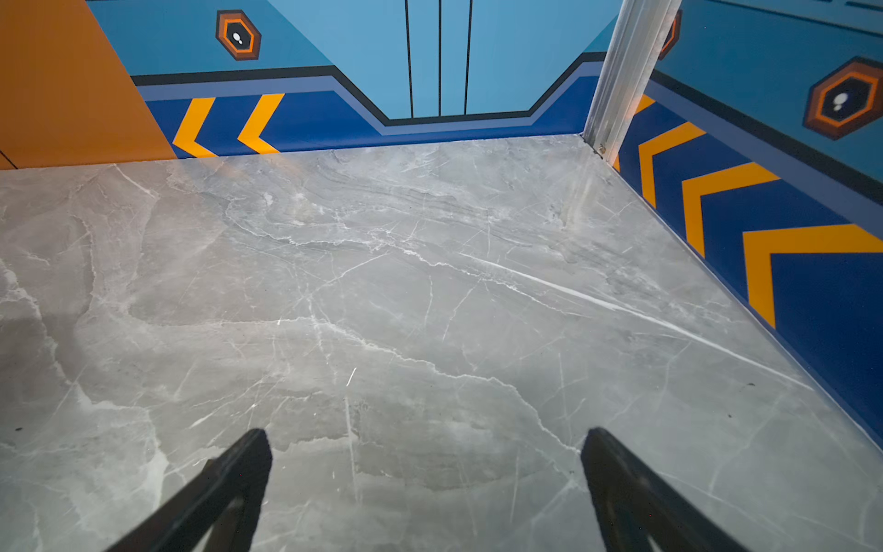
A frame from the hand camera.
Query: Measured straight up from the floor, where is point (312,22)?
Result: 11.8 centimetres
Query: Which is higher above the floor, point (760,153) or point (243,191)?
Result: point (760,153)
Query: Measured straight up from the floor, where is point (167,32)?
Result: 11.4 centimetres
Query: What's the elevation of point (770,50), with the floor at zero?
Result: 11.7 centimetres
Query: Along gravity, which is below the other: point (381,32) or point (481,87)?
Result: point (481,87)
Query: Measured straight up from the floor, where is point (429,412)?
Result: 0.0 centimetres
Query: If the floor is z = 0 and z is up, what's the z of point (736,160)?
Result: 4.1 centimetres
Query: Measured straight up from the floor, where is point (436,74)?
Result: 6.4 centimetres
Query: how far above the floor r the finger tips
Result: 8.2 centimetres
